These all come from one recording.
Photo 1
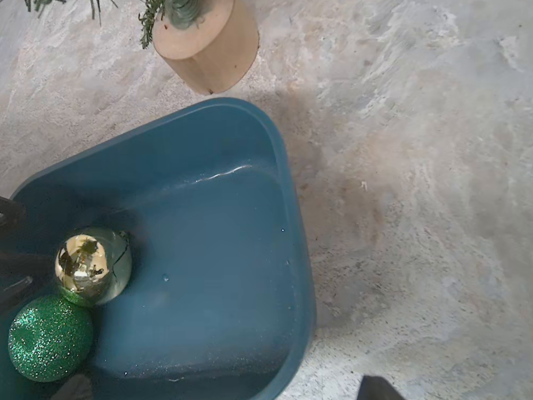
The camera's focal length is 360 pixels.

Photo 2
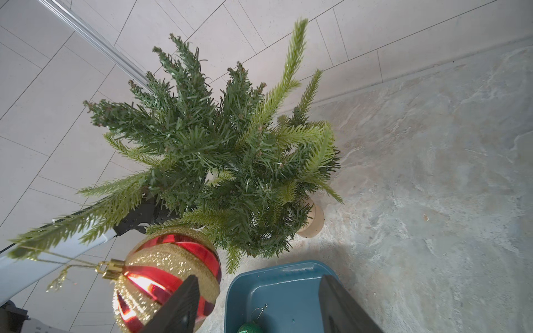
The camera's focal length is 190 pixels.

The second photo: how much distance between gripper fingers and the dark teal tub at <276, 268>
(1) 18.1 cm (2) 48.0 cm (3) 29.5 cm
3
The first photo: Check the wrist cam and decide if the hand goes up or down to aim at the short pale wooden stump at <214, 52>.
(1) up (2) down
1
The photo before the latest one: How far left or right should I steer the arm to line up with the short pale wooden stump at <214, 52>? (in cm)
0.9 cm to the left
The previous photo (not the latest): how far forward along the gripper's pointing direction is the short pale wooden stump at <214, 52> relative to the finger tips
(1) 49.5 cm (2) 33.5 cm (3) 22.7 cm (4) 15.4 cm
3
